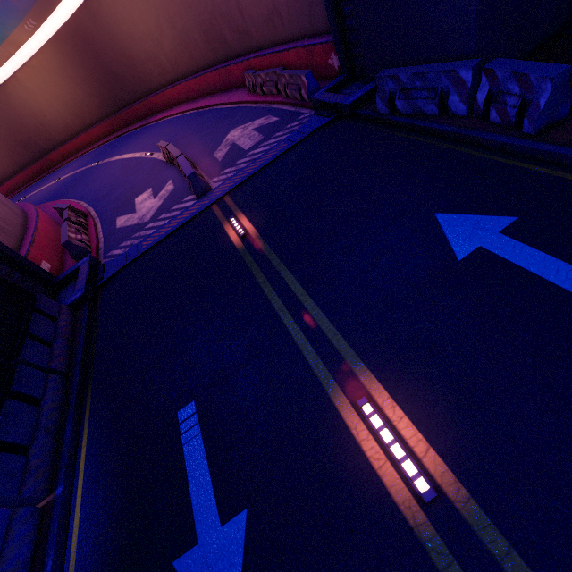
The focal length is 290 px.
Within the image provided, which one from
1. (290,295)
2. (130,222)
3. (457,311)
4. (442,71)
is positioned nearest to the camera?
(457,311)

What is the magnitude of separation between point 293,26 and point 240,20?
4.15 metres

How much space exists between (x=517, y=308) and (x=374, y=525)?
3.08 meters

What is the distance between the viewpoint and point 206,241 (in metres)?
8.09

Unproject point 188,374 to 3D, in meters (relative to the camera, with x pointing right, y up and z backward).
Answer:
(-1.84, -1.66, -5.38)

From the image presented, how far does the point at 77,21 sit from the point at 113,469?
31689mm

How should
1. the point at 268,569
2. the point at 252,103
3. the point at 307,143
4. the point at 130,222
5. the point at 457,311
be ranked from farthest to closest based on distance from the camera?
the point at 252,103 → the point at 130,222 → the point at 307,143 → the point at 457,311 → the point at 268,569

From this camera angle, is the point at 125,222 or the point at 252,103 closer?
the point at 125,222

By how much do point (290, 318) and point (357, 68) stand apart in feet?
31.4

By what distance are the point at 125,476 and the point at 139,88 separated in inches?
1186

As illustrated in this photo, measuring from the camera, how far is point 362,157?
7305mm

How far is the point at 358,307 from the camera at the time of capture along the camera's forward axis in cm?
467

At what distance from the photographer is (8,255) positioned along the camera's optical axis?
892cm

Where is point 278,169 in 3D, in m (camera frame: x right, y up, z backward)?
(-0.24, 3.64, -8.92)

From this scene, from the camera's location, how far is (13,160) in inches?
1339

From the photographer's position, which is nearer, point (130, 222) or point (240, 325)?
point (240, 325)

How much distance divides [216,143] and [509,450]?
46.9 feet

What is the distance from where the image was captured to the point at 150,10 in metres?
18.2

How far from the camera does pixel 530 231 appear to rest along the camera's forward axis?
422cm

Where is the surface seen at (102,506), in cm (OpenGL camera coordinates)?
(-287, -345, -447)

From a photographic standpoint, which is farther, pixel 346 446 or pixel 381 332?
pixel 381 332

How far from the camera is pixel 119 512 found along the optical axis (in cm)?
429

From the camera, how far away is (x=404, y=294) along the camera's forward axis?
4469 mm
